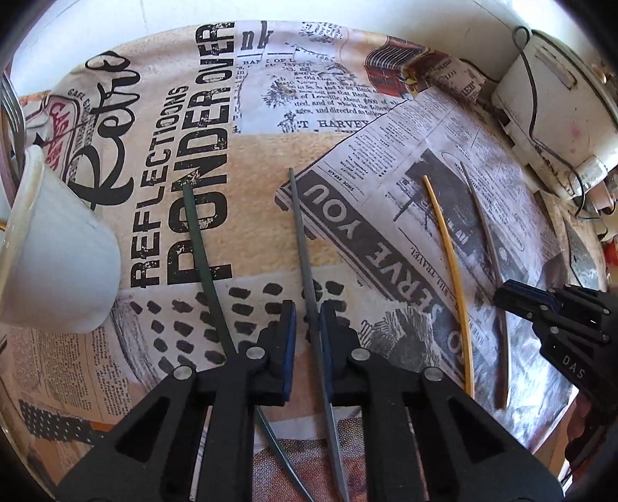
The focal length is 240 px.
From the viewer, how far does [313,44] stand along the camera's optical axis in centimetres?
20.6

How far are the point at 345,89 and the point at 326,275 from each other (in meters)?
0.20

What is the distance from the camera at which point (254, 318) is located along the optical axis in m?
0.12

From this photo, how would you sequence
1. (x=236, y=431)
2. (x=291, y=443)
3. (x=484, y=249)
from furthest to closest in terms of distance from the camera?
(x=484, y=249)
(x=291, y=443)
(x=236, y=431)

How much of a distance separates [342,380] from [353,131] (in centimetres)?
18.4

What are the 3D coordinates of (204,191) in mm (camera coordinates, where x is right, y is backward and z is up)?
(-70, -144, 38)

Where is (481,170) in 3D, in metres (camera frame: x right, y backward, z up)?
(0.187, -0.199, 0.086)

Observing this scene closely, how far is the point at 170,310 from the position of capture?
116 mm

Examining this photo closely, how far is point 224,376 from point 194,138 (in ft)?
0.56

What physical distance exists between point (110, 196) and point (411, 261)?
227mm

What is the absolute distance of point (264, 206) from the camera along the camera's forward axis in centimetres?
14.6

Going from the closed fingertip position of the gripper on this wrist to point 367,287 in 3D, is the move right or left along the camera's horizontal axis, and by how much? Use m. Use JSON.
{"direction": "right", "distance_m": 0.035}

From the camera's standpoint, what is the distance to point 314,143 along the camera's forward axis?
0.17 m

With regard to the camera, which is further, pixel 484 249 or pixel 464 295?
pixel 484 249

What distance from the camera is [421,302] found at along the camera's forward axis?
13.8 centimetres

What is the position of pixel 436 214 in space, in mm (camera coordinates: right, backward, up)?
(96, -160, 26)

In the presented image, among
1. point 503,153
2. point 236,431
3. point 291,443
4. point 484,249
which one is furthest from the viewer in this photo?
point 503,153

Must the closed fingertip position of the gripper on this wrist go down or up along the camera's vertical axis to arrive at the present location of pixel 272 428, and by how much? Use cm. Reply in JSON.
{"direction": "down", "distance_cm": 6.4}

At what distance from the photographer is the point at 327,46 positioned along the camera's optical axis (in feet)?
0.69

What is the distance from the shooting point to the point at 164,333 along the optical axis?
4.37 inches

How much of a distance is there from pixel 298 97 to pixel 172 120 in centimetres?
11.8

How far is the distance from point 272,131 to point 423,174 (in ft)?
0.42

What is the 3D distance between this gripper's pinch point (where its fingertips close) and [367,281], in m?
0.04

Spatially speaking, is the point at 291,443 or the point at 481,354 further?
the point at 481,354

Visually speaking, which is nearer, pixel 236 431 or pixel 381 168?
pixel 236 431

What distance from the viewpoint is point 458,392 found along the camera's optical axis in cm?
5.2

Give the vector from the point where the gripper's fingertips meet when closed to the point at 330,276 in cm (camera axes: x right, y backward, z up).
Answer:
(1.2, -0.6, 1.9)
